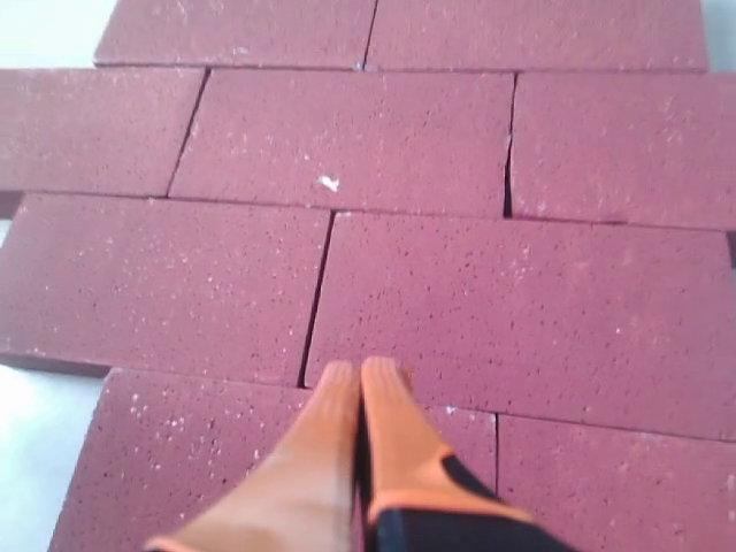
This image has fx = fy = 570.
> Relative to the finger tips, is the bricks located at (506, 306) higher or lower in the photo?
In the photo, the bricks located at (506, 306) appears higher than the finger tips.
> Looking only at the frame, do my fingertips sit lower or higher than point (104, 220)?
In the frame, the fingertips appear lower than point (104, 220).
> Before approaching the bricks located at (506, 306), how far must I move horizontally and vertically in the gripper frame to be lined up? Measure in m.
It's 0.086 m right and 0.074 m down in the gripper's frame.
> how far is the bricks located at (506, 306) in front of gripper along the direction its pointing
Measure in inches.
Approx. 7.8 in.
